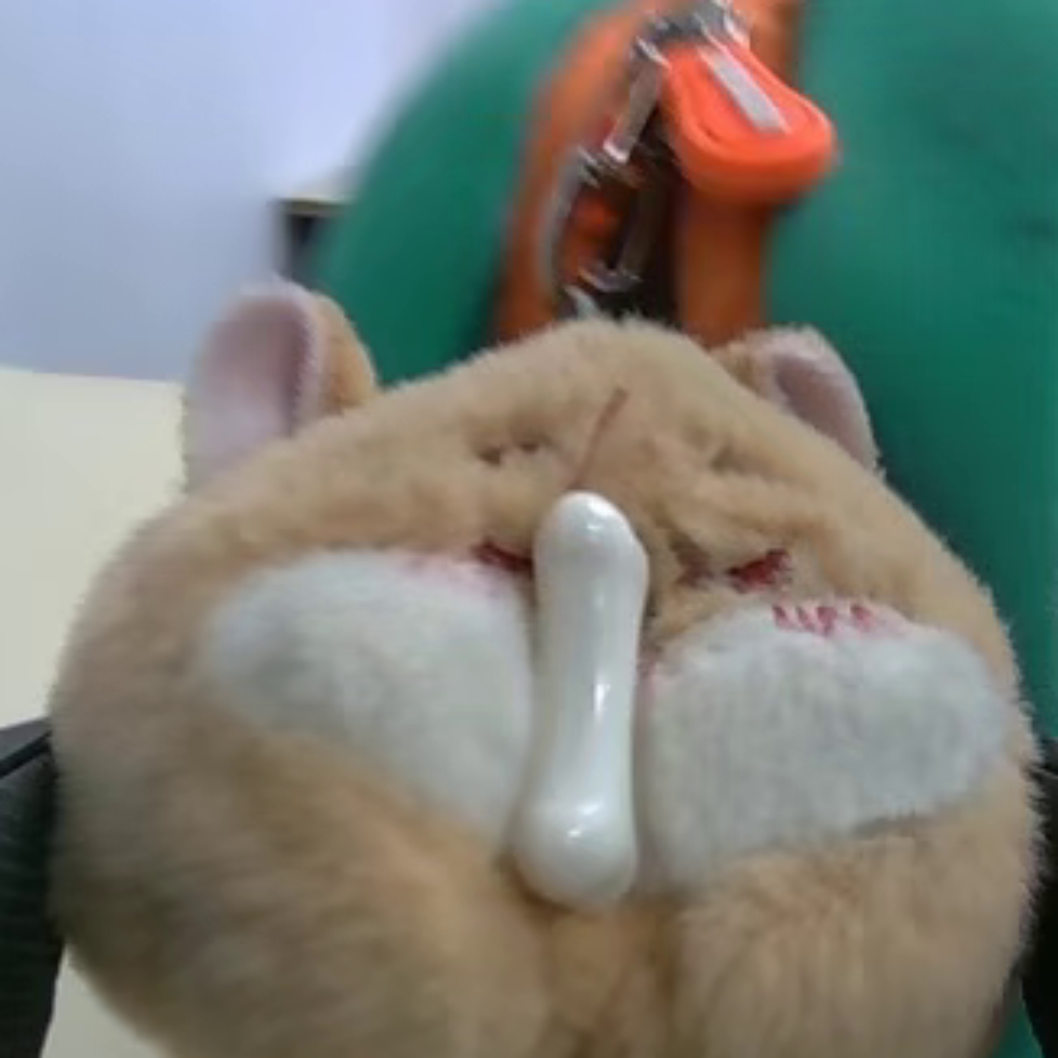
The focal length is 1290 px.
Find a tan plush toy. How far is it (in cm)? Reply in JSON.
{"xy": [352, 962], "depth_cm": 7.5}
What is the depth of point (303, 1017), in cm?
7.5
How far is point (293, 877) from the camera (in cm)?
7.6
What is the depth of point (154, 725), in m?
0.081
